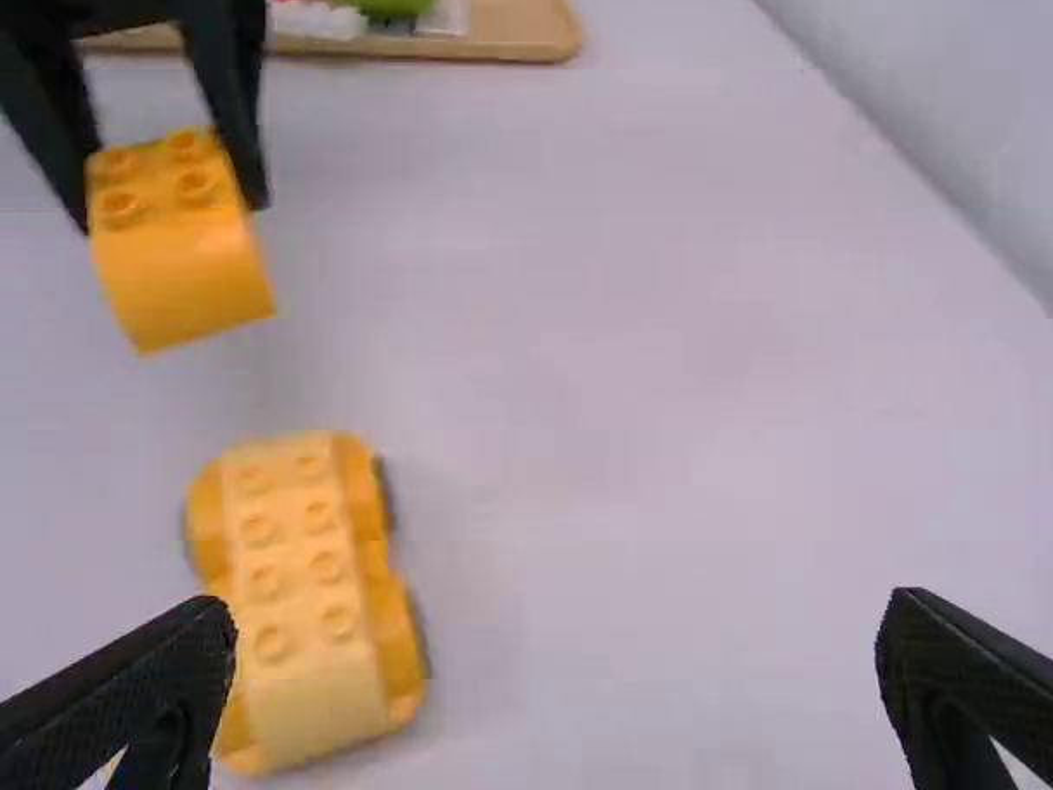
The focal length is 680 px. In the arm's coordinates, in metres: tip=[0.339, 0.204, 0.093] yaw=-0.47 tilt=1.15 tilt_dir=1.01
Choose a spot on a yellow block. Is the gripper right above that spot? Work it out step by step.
Yellow block: at (175, 252)
Where the gripper would land: (478, 789)
Gap right in the image ≈ -0.082 m
Gap up in the image ≈ 0.082 m
Image right, in the arm's axes = (cos(yaw), sin(yaw)) = (cos(-0.47), sin(-0.47)) = (0.892, -0.453)
Image up, in the arm's axes = (-sin(yaw), cos(yaw)) = (0.453, 0.892)
Move = gap right × image right + gap up × image up = -0.082 × (0.892, -0.453) + 0.082 × (0.453, 0.892) = (-0.036, 0.110) m
Target = tip + move = (0.339, 0.204) + (-0.036, 0.110) = (0.303, 0.314) m
Distance to move = √((-0.036)² + 0.110²) = 0.116 m
Lined up (within 0.02 m)? 0.116 ≥ 0.02, so no
